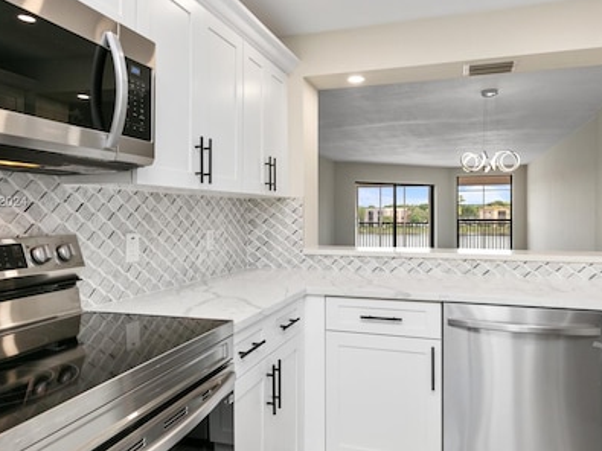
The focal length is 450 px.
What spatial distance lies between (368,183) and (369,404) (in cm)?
898

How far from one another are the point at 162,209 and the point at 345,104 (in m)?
3.34

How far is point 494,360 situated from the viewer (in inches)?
80.3

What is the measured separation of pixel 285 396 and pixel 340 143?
19.9 feet

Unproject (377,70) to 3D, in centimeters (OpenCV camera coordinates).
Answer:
(49, -99, 281)

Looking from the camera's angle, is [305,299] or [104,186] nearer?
[104,186]

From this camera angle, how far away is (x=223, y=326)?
4.93 feet

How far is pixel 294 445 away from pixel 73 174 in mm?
1577

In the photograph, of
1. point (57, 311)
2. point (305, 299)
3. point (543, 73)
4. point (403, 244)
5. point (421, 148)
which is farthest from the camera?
point (403, 244)

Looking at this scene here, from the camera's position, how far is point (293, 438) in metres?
2.20

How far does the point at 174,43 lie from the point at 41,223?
81 cm

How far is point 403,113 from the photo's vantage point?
544 centimetres

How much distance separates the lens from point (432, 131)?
650 centimetres

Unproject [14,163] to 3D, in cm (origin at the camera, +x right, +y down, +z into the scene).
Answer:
(-79, -17, 128)

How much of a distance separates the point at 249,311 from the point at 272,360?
0.30 meters

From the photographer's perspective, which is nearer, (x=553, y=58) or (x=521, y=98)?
(x=553, y=58)

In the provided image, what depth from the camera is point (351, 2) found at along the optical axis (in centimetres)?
248

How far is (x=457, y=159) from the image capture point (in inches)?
364

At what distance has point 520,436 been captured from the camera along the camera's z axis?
2.03m

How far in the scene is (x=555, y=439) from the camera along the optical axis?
1983 mm

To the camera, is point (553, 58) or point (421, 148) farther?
point (421, 148)

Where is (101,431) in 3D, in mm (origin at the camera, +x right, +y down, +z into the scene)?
(-410, 424, 977)

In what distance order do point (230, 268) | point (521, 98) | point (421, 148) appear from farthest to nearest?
1. point (421, 148)
2. point (521, 98)
3. point (230, 268)
